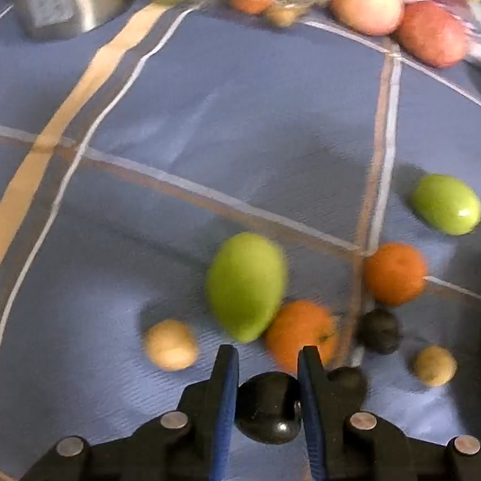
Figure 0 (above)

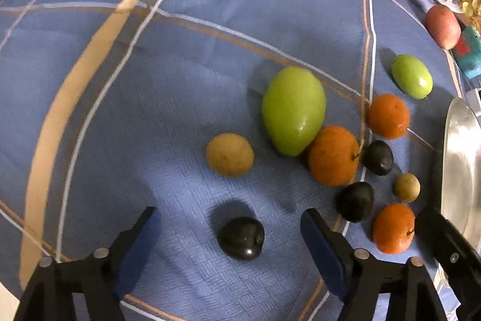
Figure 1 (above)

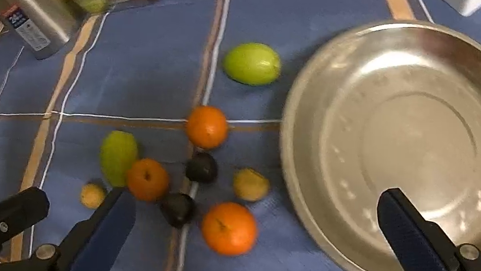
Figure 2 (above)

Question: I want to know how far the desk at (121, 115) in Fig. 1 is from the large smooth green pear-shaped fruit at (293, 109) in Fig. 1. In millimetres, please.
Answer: 108

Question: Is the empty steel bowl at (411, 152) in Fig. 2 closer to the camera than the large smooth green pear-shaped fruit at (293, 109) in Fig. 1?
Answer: No.

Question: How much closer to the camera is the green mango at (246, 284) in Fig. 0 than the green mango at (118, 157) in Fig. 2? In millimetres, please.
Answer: 73

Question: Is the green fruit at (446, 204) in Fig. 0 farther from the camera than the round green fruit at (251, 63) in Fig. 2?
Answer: No.

